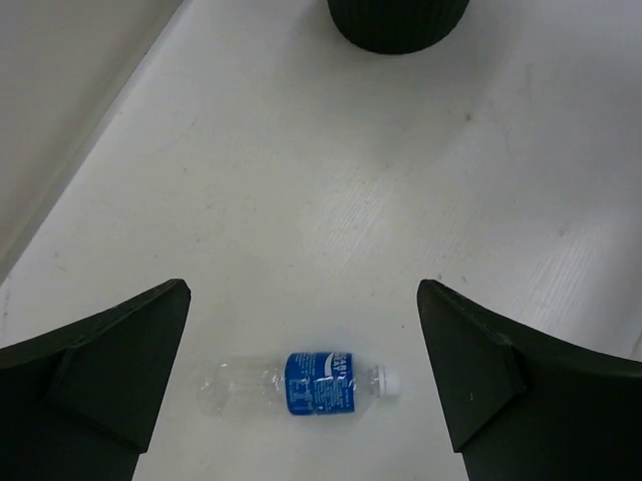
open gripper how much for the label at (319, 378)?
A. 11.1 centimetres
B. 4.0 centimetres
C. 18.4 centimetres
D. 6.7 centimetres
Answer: D
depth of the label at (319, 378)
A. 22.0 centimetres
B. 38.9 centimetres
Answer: B
